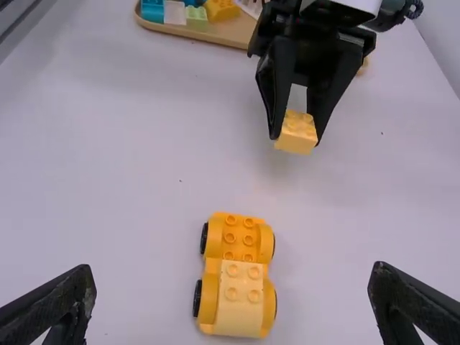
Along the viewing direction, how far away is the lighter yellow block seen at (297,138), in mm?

The depth is 232 mm.

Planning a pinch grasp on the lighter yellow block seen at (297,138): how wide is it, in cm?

Close to 3.0 cm.

